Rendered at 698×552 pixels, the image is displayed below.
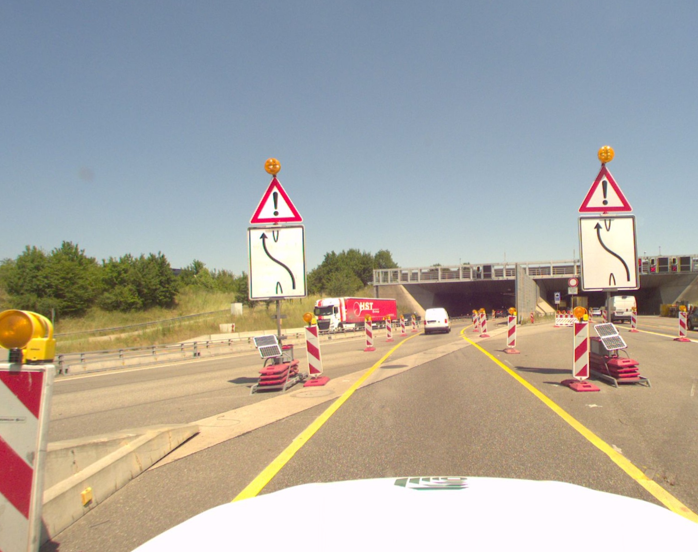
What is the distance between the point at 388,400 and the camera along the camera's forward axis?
7336 mm

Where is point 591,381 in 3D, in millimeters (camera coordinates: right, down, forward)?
(4714, 2016, 7936)

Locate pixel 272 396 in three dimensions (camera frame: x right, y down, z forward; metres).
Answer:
(-1.34, 2.21, 8.56)

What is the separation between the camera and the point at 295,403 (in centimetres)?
750

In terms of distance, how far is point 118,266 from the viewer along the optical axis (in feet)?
201

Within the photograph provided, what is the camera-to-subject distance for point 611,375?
7.99 m

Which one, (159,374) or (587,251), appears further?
(159,374)

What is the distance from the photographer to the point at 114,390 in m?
11.9

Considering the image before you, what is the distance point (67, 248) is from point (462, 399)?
6005cm

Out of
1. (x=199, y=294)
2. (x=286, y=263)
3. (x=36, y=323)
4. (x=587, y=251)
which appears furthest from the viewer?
(x=199, y=294)

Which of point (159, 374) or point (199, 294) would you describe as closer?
point (159, 374)

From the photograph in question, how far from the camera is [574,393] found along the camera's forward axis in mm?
7215

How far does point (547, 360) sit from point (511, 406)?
6.35 m

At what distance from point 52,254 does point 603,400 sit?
5907 centimetres

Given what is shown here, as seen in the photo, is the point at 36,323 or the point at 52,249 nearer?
the point at 36,323

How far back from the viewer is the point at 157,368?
19.5m

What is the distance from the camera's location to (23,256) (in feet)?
177

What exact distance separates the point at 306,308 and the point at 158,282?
19.6m

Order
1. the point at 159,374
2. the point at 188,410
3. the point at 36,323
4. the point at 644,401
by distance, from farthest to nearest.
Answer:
1. the point at 36,323
2. the point at 159,374
3. the point at 188,410
4. the point at 644,401

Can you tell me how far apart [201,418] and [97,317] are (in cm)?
5558

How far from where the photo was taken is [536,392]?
7397 mm

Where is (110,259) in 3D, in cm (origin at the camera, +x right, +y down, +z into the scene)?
(-2841, -175, 6112)

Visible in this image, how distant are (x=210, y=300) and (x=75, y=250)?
991 inches
